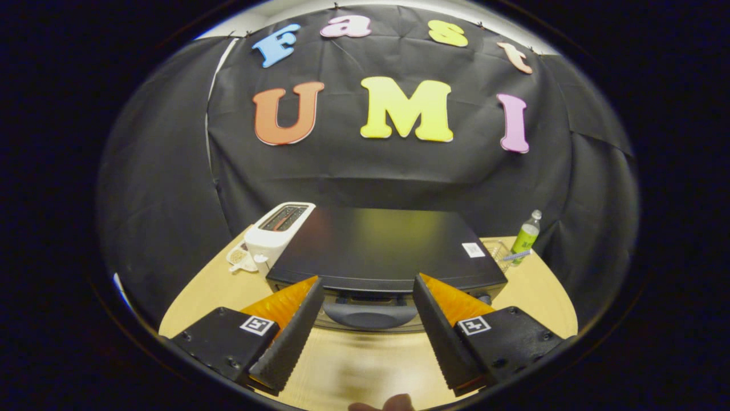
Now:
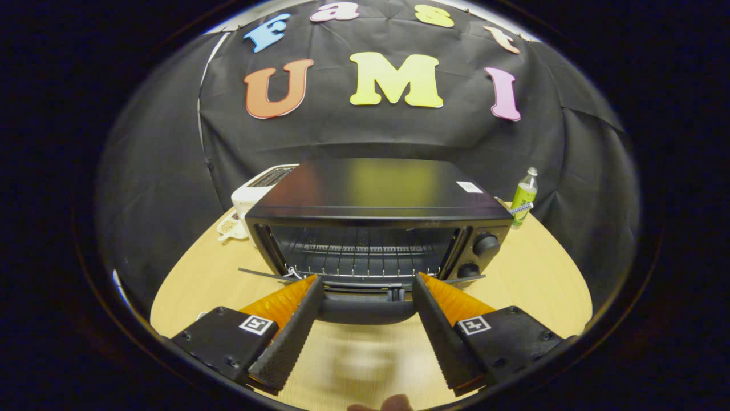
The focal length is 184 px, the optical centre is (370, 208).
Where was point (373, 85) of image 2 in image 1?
[384, 116]
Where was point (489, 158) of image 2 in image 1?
[495, 193]
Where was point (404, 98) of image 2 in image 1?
[414, 131]
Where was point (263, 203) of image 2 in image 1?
[281, 265]
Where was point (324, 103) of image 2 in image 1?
[334, 133]
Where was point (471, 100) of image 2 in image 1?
[481, 132]
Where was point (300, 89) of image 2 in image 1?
[310, 116]
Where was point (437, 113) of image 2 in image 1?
[446, 147]
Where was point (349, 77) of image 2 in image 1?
[360, 105]
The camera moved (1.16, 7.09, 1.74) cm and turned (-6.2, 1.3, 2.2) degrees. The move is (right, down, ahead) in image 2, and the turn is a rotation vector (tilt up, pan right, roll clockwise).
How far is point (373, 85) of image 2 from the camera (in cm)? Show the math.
Match in image 1: (384, 116)
Lens distortion: too large to triangulate
Depth by eye ~ 50.3 cm
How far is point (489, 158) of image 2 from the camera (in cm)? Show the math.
Match in image 1: (495, 193)
Lens distortion: too large to triangulate
Depth by eye ~ 59.4 cm
